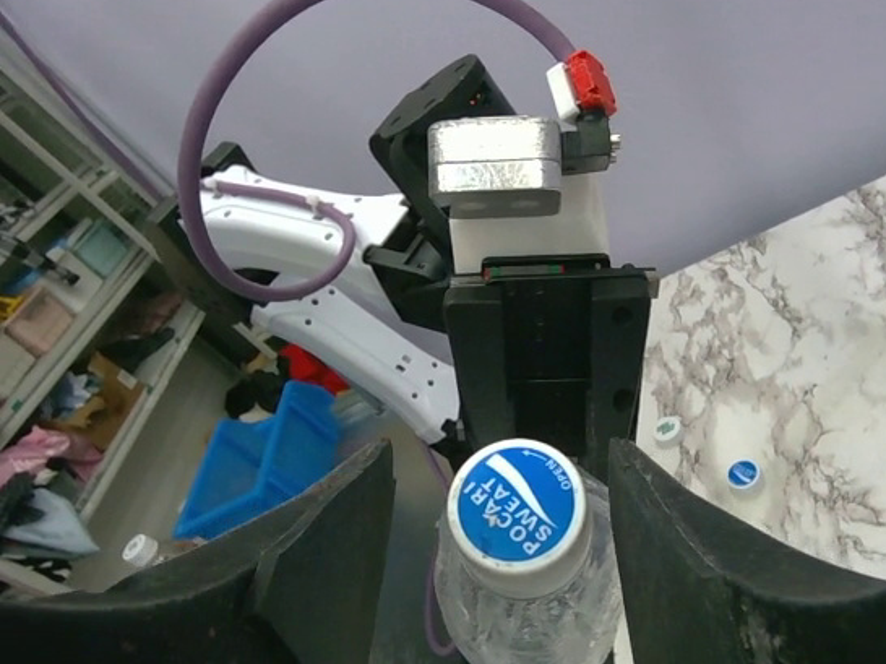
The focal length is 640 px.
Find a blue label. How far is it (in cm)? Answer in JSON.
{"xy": [516, 494], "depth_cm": 13.2}
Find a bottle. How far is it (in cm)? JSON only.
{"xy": [528, 583], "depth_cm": 13.4}
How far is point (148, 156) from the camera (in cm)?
71.7
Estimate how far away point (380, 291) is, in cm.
38.6
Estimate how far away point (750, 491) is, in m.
0.537
